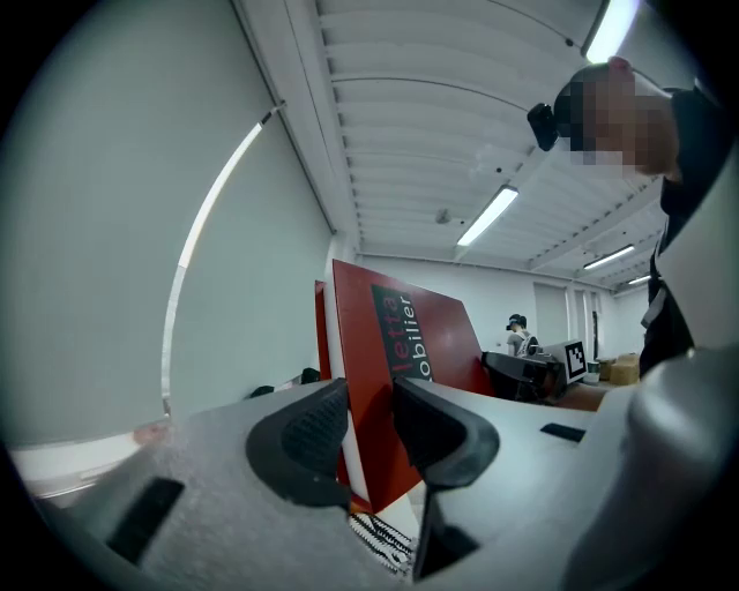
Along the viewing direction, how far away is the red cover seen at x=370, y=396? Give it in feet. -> 0.3 feet.
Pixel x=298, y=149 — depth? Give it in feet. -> 3.6 feet.
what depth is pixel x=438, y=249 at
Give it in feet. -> 10.8 feet.
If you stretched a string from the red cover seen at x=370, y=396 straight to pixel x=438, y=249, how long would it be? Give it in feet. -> 11.8 feet.
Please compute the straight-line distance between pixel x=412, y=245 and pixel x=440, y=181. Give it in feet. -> 5.2 feet.
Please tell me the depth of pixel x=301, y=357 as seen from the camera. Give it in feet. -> 5.5 feet.
